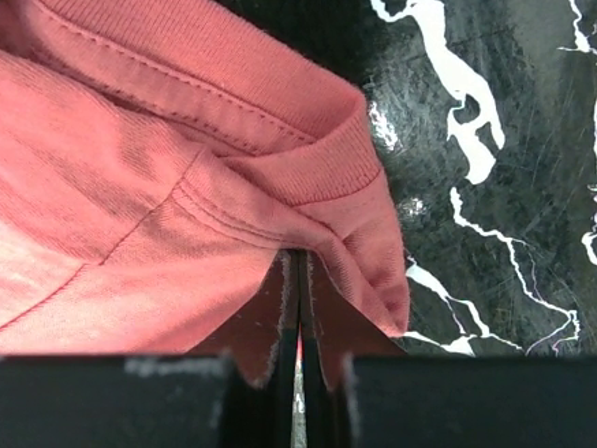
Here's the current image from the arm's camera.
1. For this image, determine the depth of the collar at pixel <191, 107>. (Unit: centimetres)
11.8
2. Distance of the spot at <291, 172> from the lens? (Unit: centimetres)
12.4
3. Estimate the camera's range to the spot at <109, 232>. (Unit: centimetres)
13.1
